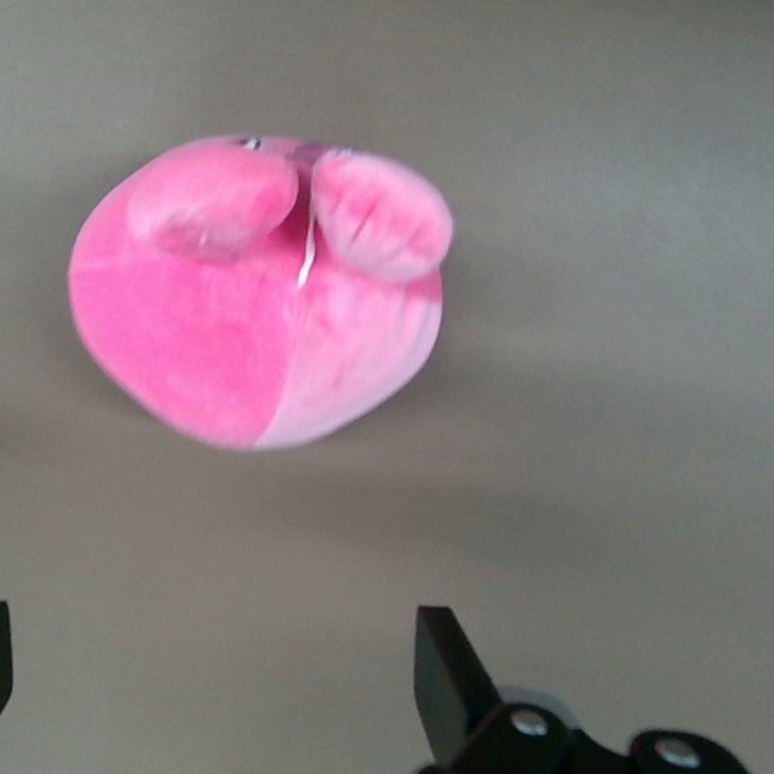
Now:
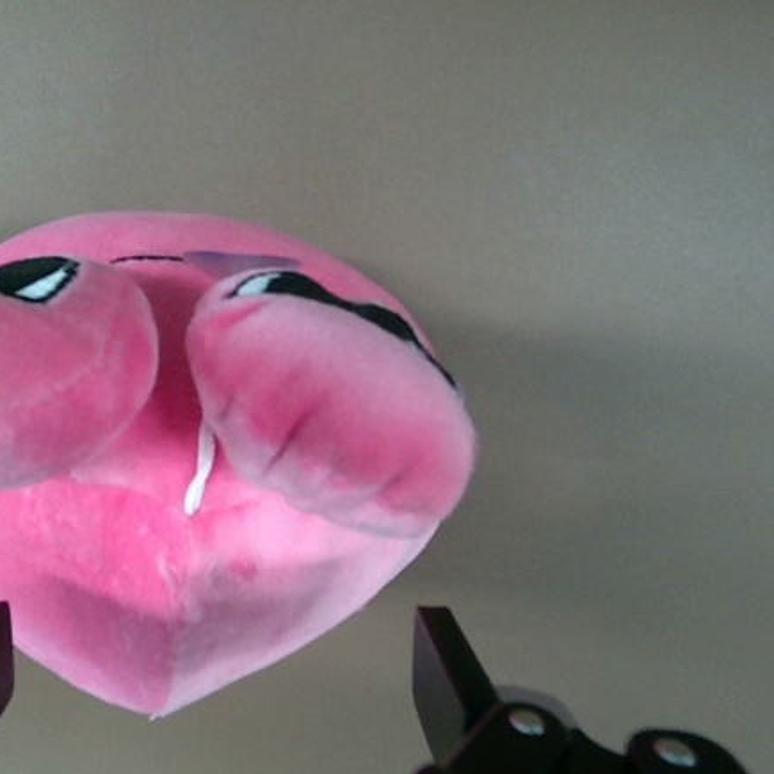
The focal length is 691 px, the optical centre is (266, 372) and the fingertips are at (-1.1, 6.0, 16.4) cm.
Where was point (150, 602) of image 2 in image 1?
[276, 338]
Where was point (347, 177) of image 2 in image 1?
[370, 127]
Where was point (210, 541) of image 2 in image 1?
[310, 304]
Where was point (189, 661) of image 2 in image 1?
[294, 379]
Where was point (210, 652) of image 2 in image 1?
[305, 377]
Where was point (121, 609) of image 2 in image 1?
[258, 345]
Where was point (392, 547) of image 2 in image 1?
[405, 334]
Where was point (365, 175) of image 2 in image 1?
[382, 126]
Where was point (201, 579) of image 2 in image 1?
[305, 325]
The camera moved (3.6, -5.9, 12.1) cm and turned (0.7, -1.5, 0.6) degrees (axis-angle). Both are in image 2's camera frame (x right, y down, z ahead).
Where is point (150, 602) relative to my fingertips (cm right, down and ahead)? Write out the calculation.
Same point in image 1: (276, 338)
Lens distortion: small
Without the rotation = (276, 338) rotated by (-0.7, 1.5, -0.6) degrees = (294, 346)
Shift in y = 346 − 602 = -256 px
Pixels from centre = 346 − 372 = -26 px
Depth = (focal length × move down − pixels from centre × move ahead) ÷ shift = (691 × (-5.9) − (-26) × 12.1) ÷ (-256) = (-4076.9 − (-314.6)) ÷ (-256) = -3762.3 ÷ (-256) = 14.7 cm
Right of the camera = (x − centre x) × depth ÷ focal length = (150 − 266) × 14.7 ÷ 691 = -2.5 cm
Down from the camera = (y − centre y) × depth ÷ focal length = (602 − 372) × 14.7 ÷ 691 = 4.9 cm
From the fingertips = (right, down, depth) − fingertips = (-2.5, 4.9, 14.7) − (-1.1, 6.0, 16.4) = (-1.4, -1.1, -1.7) cm
If I closed now, would that point be between the fingertips? maybe
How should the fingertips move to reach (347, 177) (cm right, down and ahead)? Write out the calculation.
Same point in image 1: (370, 127)
Lens distortion: small
Without the rotation = (370, 127) rotated by (-0.7, 1.5, -0.6) degrees = (386, 134)
Shift in y = 134 − 177 = -43 px
Pixels from centre = 134 − 372 = -238 px
Depth = (focal length × move down − pixels from centre × move ahead) ÷ shift = (691 × (-5.9) − (-238) × 12.1) ÷ (-43) = (-4076.9 − (-2879.8)) ÷ (-43) = -1197.1 ÷ (-43) = 27.8 cm
Right of the camera = (x − centre x) × depth ÷ focal length = (347 − 266) × 27.8 ÷ 691 = 3.3 cm
Down from the camera = (y − centre y) × depth ÷ focal length = (177 − 372) × 27.8 ÷ 691 = -7.8 cm
From the fingertips = (right, down, depth) − fingertips = (3.3, -7.8, 27.8) − (-1.1, 6.0, 16.4) = (4.4, -13.8, 11.4) cm
If I closed now, would that point be between the fingertips? no
